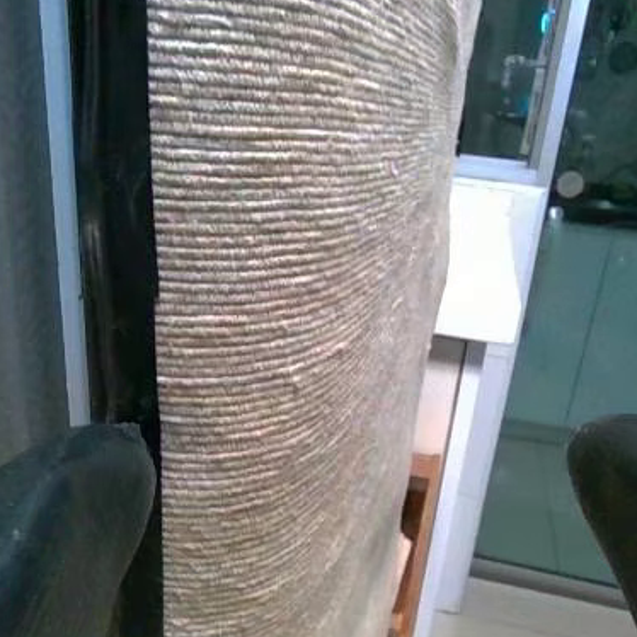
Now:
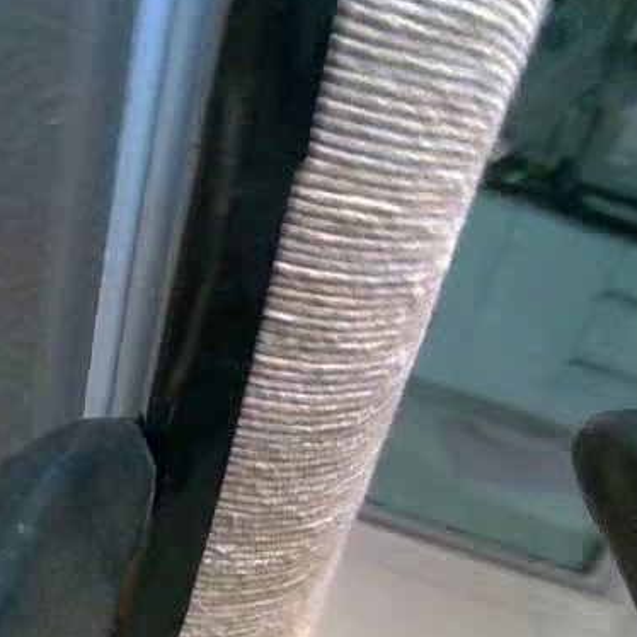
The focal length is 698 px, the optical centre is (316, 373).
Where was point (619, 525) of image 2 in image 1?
on the gripper
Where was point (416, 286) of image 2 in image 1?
moved
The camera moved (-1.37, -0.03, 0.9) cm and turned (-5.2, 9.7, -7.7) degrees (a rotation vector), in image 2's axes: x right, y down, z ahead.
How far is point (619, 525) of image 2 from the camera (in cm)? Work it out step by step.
Same point in image 1: it moves with the camera, so can't triangulate
Depth: about 8.6 cm
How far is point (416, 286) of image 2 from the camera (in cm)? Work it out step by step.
Same point in image 1: it moved, so can't triangulate
Depth: about 8.8 cm
